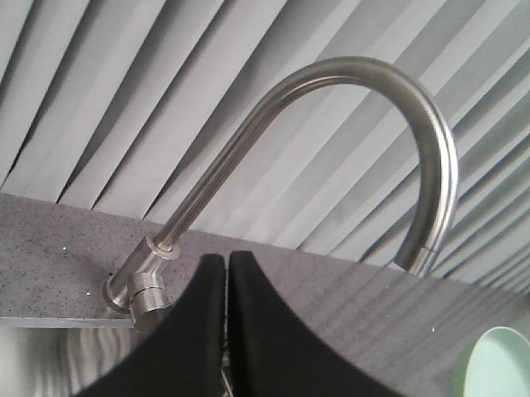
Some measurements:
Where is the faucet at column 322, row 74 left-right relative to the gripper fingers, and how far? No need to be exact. 8cm to the right
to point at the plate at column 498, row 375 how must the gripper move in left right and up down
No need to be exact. 27cm to the right / 27cm down
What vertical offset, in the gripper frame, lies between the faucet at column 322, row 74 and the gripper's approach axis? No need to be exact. 2cm up
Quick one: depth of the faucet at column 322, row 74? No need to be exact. roughly 37cm
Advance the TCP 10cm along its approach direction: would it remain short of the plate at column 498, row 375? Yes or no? yes
